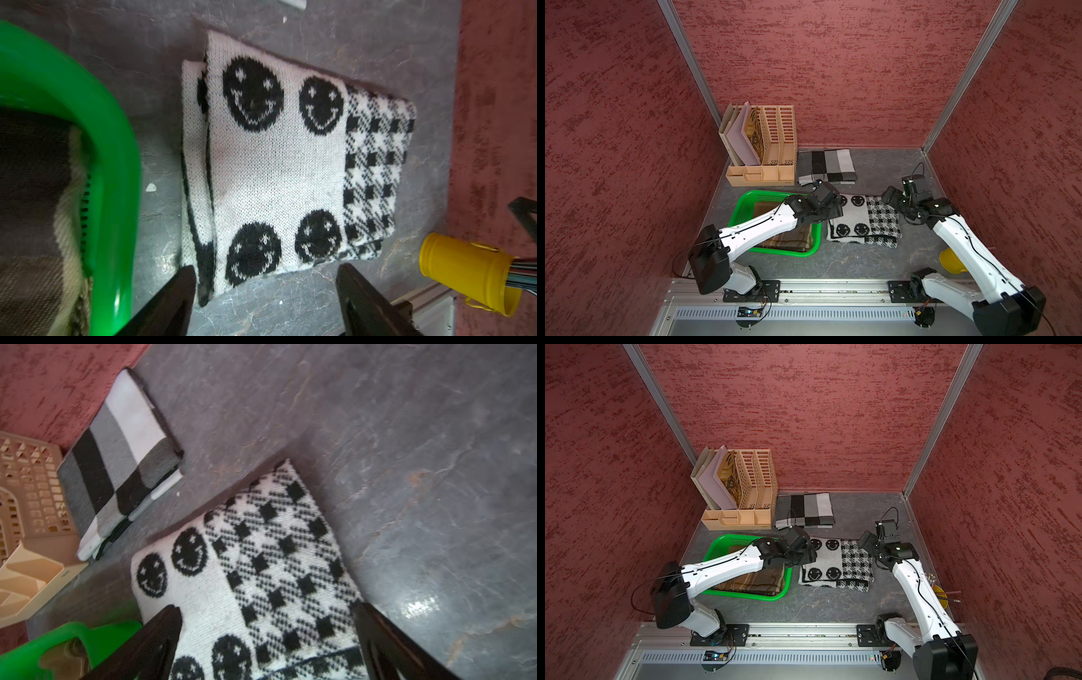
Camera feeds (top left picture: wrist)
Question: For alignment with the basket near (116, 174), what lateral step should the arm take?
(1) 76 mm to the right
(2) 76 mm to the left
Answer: 2

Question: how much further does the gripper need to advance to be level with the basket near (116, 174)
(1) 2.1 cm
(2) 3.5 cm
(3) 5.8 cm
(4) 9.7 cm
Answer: 1

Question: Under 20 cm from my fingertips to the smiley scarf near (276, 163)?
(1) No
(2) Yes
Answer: 2

